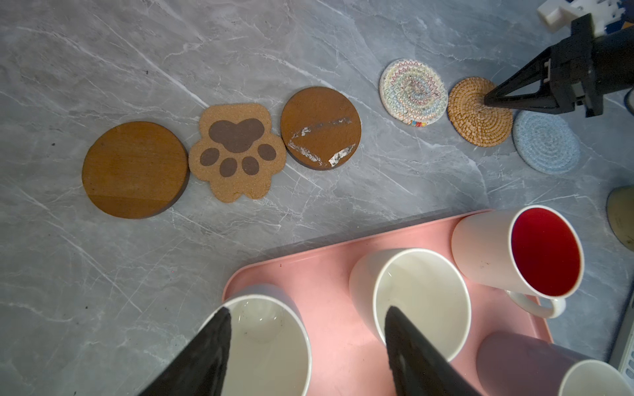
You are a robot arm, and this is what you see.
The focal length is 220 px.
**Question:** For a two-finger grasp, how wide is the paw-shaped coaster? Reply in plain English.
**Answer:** Somewhere near 12 centimeters.

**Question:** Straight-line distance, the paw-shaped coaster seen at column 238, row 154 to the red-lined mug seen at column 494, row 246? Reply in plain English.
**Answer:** My estimate is 30 centimeters.

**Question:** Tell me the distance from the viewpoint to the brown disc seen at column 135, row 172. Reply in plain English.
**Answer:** It's 26 centimeters away.

